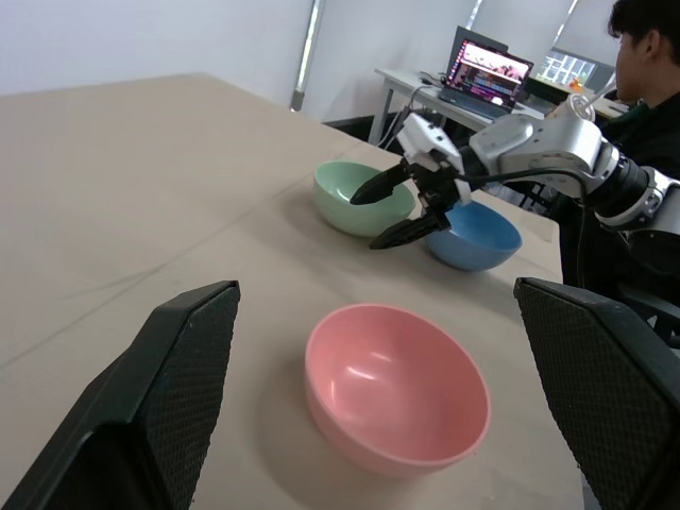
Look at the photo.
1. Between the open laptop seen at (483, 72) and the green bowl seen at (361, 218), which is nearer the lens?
the green bowl
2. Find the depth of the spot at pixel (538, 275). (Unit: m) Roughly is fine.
approximately 0.55 m
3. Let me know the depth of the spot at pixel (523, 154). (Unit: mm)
approximately 394 mm
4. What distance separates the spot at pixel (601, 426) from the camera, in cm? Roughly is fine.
approximately 7 cm
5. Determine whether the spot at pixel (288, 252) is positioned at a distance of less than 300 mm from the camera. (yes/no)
no
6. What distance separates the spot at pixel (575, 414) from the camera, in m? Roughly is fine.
approximately 0.08 m
